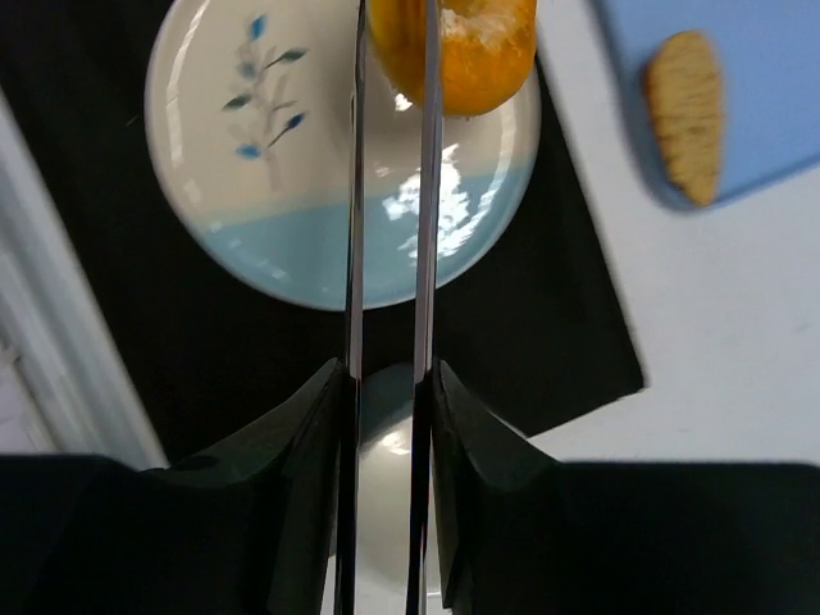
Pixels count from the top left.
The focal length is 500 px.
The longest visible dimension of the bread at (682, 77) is 0.099 m.
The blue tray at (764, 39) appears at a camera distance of 0.320 m.
